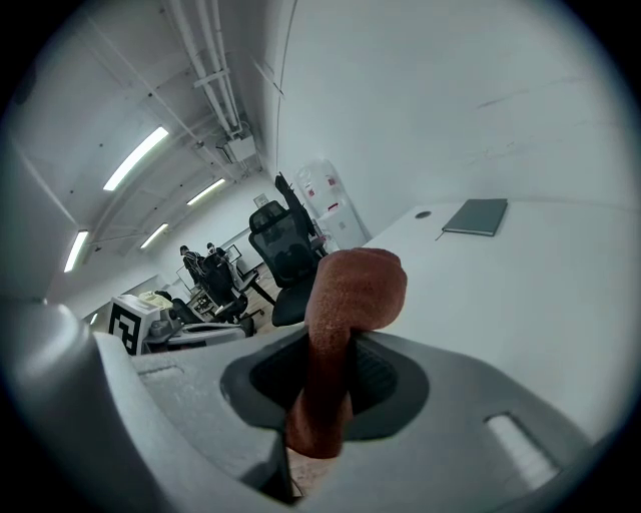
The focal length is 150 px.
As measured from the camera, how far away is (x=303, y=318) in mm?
913

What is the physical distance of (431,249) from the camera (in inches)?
14.19

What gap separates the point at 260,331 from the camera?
185.2cm

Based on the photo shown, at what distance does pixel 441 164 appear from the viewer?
468mm

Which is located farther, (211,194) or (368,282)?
(211,194)

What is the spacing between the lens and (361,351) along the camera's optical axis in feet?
0.256

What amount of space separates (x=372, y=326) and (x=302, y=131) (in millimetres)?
1717

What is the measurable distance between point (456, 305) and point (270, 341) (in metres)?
0.297

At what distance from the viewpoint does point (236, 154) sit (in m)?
2.680

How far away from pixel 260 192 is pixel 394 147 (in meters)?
4.271

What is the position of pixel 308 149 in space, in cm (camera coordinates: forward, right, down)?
(139.2, -12.6, -106.5)

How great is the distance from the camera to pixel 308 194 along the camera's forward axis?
4.466 ft

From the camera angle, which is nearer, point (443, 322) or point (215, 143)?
point (443, 322)

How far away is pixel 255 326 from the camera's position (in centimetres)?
200.8

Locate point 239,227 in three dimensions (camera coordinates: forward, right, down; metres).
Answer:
(4.069, -2.362, -0.718)

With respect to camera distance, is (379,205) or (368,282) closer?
(368,282)

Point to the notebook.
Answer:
(475, 216)

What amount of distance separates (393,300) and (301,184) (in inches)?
56.23

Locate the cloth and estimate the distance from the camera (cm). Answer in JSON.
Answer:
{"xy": [341, 330], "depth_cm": 8.8}
